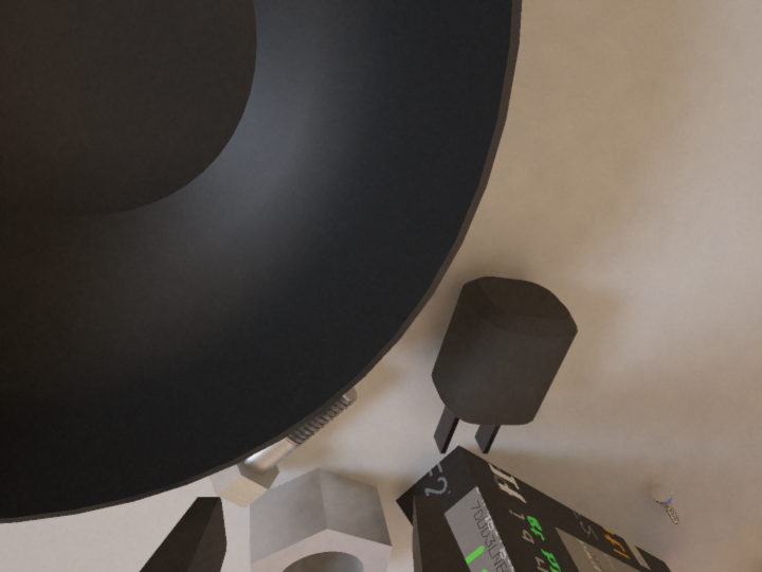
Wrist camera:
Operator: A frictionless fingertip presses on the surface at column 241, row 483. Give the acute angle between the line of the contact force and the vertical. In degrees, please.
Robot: 1
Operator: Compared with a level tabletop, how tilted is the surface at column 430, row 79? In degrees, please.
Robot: 74
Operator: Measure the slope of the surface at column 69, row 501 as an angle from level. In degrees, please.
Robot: 89
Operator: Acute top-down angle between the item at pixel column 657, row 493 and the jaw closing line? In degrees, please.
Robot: 57
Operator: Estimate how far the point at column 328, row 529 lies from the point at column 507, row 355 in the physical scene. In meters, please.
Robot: 0.067
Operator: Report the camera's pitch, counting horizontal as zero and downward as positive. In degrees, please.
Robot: 57
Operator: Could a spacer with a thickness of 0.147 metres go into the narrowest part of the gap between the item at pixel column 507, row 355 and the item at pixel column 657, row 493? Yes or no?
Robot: no
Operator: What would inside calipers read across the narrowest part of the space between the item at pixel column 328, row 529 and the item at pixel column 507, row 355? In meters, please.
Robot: 0.031
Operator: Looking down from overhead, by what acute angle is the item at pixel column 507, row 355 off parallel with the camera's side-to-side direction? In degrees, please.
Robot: 76
